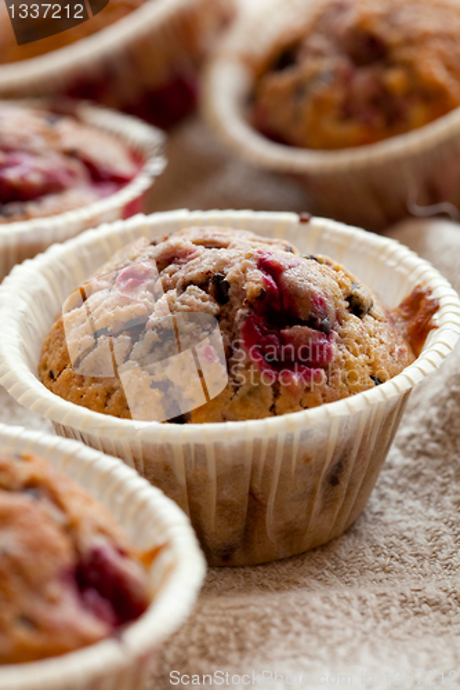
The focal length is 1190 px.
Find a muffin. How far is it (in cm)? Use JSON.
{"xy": [230, 331], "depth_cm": 20.0}
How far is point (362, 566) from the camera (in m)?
0.21
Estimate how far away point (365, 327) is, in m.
0.21
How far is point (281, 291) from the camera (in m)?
0.20
